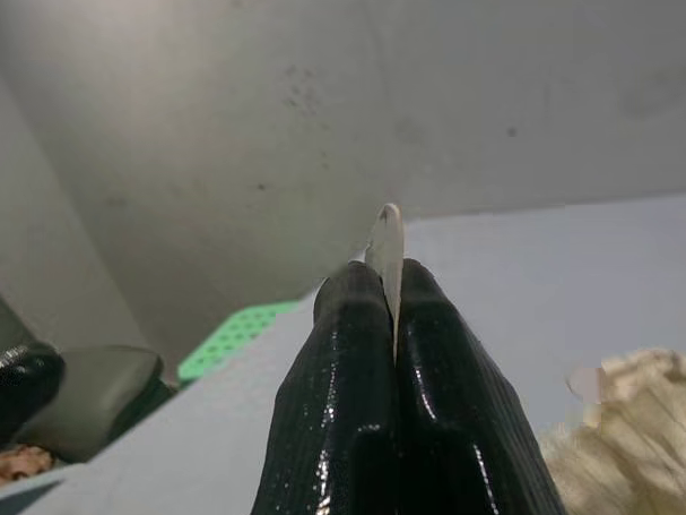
In three-dimensional space, how far apart are the spot at pixel 407,31 and the spot at pixel 295,387 in cm? Number only.
85.4
In three-dimensional space, how far apart are the spot at pixel 406,178 and the spot at pixel 433,191 in cm? Number only.
5.8
In three-dimensional space, how far apart are the spot at pixel 457,97 and the spot at pixel 453,173 in cm? Number only.
13.2
What's the distance to the spot at pixel 295,387 from the camera position in cm? Number only.
6.4
The spot at pixel 333,28 is how far from the camera in cm? Number only.
83.7
Give me the range from the camera to the spot at pixel 407,31. [cm] Number only.
80.1
